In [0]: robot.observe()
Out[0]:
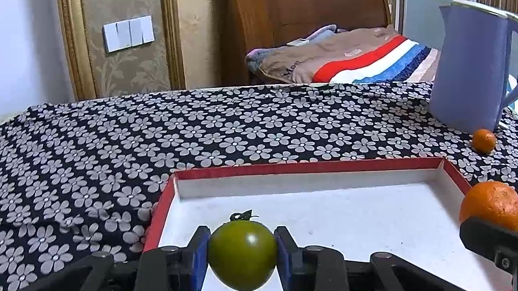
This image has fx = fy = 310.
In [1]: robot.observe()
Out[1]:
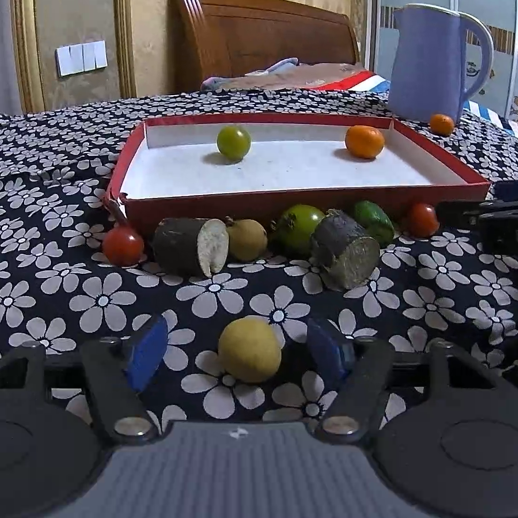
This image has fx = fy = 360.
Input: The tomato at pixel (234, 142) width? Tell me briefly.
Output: To grasp the tomato at pixel (234, 142), the gripper must open about 3.6 cm.
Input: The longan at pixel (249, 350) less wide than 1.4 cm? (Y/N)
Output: N
